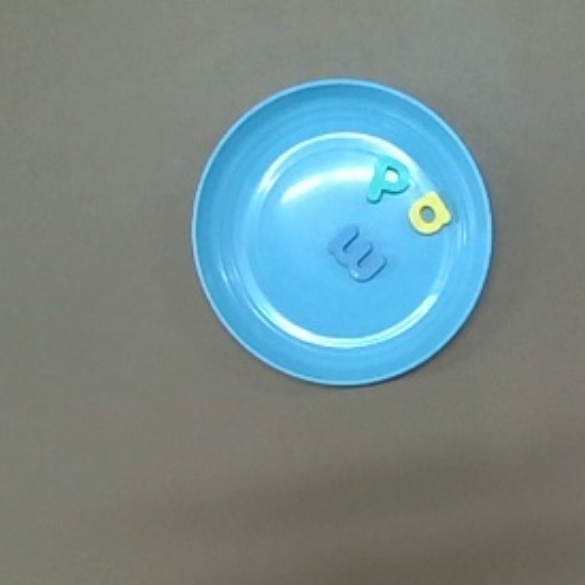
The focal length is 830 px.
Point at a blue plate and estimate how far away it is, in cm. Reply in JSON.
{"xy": [343, 222], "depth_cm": 55.8}
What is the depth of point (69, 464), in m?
0.599
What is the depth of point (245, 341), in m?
0.558
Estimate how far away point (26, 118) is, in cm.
55.1
